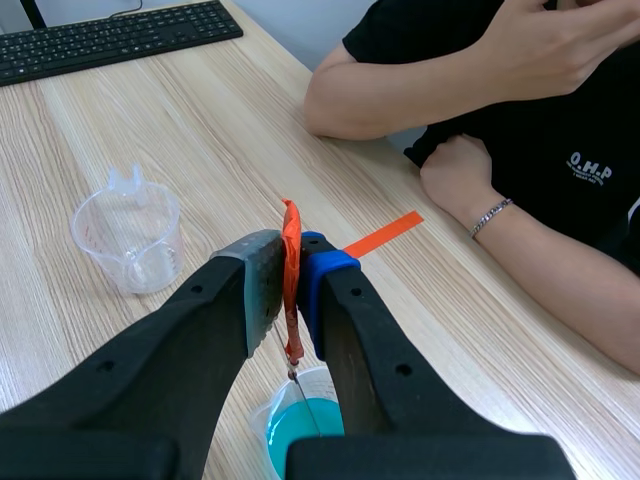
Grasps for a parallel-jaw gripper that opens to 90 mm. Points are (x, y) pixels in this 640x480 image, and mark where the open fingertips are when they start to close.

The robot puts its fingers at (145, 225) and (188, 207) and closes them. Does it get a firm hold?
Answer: Yes

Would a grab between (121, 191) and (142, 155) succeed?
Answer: No

